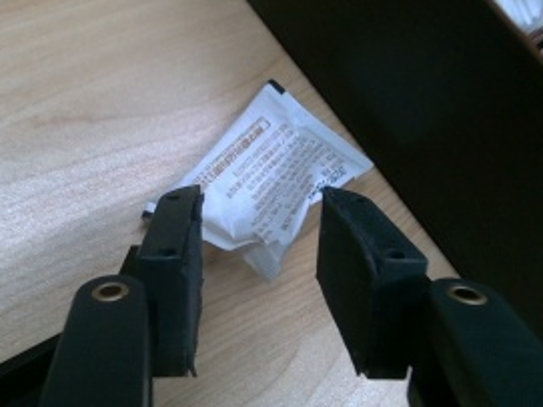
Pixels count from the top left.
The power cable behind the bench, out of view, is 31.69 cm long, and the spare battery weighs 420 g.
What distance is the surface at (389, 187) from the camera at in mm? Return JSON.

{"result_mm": 155}

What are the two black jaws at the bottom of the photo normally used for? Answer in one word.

Gripping

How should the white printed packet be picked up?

Pinch it gently so that it doesn't tear or burst.

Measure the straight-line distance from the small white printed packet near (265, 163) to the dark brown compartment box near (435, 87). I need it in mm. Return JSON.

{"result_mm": 51}

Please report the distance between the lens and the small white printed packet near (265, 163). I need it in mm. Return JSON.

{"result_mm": 132}

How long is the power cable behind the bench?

The power cable is 31.69 cm long.

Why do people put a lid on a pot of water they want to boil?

To heat it faster

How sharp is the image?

Rather soft and low in detail

